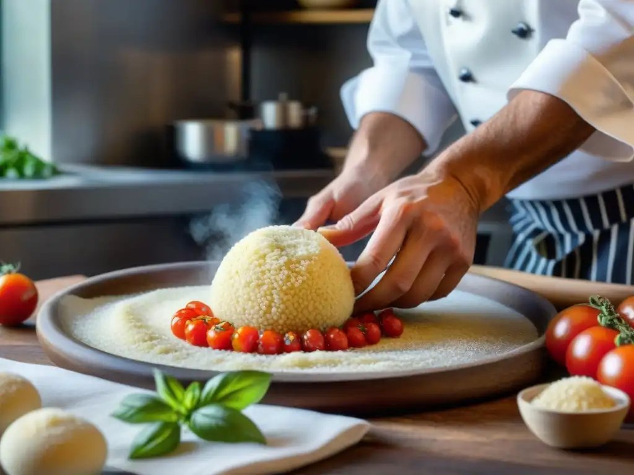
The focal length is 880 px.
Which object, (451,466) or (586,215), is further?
(586,215)

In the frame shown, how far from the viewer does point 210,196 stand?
2.56 m

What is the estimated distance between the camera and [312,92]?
3541 mm

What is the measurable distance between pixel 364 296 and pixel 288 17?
2287 mm

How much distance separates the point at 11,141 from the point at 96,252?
420 mm

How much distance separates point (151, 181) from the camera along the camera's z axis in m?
2.49

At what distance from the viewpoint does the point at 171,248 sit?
2.54 metres

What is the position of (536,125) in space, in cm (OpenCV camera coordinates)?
(33, -17, 132)

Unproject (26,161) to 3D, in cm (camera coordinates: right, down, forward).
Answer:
(-81, -21, 245)

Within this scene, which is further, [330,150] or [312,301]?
[330,150]

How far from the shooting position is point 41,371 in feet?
2.95

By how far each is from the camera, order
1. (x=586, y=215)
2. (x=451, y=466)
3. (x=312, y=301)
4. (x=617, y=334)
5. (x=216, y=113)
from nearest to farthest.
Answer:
(x=451, y=466) < (x=617, y=334) < (x=312, y=301) < (x=586, y=215) < (x=216, y=113)

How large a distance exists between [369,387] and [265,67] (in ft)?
9.34

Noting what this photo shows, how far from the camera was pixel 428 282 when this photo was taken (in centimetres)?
116

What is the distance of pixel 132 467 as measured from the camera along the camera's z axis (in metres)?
0.69

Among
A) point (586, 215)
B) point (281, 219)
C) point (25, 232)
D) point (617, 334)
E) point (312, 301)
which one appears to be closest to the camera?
point (617, 334)

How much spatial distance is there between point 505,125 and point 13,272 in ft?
2.52

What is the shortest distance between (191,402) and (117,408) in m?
0.06

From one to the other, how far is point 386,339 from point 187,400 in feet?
1.33

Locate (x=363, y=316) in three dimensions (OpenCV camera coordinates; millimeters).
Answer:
(60, 103, 1136)

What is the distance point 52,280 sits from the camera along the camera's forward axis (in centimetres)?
156

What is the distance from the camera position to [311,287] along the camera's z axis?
109 cm

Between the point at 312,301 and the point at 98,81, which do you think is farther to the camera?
the point at 98,81
